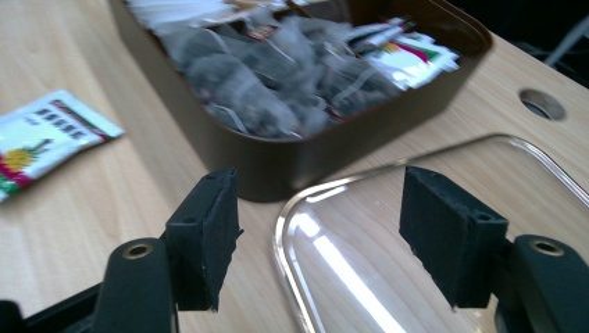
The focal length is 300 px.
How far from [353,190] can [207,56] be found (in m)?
0.132

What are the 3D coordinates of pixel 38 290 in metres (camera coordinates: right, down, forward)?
(-0.127, 0.062, 0.149)

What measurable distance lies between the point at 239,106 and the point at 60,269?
12.8 cm

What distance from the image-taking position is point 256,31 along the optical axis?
0.209 meters

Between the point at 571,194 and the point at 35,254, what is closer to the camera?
the point at 35,254

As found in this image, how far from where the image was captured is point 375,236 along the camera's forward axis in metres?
0.195

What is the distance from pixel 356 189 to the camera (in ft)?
0.703

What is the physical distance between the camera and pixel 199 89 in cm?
18.4

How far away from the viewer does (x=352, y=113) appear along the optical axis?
199mm

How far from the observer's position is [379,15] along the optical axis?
0.324 m

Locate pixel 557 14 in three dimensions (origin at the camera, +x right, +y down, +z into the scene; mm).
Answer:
(1405, -813, 1595)

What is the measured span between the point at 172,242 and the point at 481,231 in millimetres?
69

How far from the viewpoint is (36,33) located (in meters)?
0.258

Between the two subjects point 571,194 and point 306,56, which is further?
point 571,194

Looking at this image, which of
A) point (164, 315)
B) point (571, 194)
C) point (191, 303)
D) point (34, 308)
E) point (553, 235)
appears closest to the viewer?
point (164, 315)

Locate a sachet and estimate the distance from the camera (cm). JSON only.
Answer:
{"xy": [43, 139], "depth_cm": 18.9}

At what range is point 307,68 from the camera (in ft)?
0.651

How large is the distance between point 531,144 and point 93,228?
350mm
